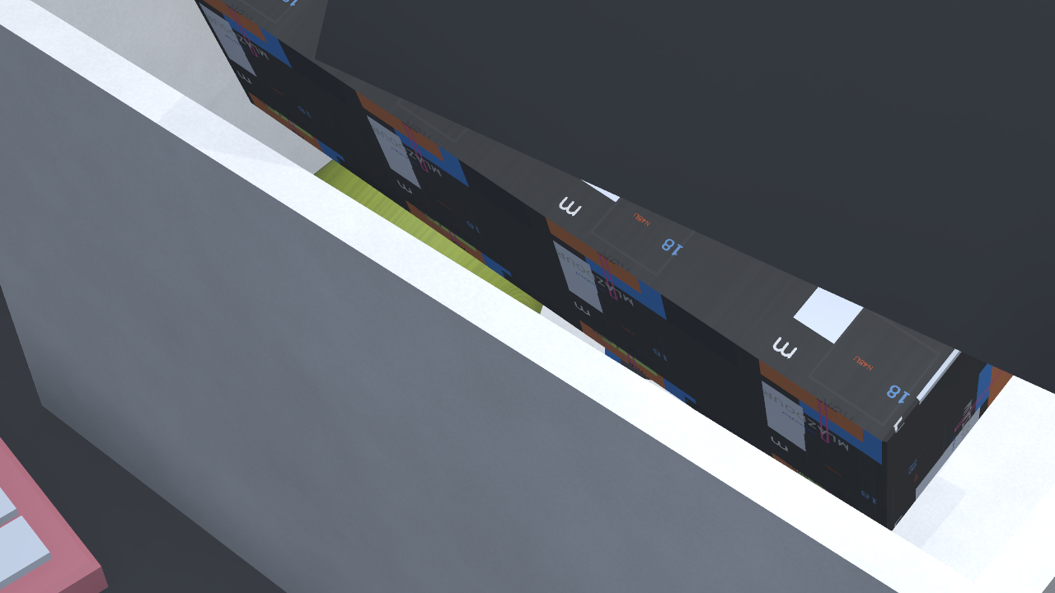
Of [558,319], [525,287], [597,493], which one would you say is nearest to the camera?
[597,493]

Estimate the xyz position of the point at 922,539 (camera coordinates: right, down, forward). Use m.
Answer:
(0.110, 0.068, 0.525)

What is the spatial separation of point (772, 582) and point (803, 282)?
0.285ft

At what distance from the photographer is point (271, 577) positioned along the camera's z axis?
1.719 ft

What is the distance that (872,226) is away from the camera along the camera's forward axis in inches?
15.05

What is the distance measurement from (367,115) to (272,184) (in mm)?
77

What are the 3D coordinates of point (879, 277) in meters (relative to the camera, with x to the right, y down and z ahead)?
(0.072, -0.004, 0.387)

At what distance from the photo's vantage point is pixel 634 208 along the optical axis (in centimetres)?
42.4

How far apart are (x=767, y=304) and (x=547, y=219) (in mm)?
55

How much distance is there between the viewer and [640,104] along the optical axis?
38.9 cm

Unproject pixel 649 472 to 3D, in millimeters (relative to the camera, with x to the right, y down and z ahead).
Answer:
(23, 33, 350)

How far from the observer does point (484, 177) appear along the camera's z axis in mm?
435

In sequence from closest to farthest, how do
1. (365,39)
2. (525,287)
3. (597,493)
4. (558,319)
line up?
(597,493)
(365,39)
(525,287)
(558,319)

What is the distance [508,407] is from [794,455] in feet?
0.31

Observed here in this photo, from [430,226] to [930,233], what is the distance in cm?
16.3

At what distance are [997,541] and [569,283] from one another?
157 millimetres

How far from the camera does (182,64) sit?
53.1 cm

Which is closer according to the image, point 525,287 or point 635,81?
point 635,81

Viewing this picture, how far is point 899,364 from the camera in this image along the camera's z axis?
39.6 cm

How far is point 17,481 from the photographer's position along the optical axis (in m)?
0.53

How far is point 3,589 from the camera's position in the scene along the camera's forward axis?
20.05 inches

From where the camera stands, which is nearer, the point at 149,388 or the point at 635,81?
the point at 635,81

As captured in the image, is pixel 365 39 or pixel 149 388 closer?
pixel 365 39
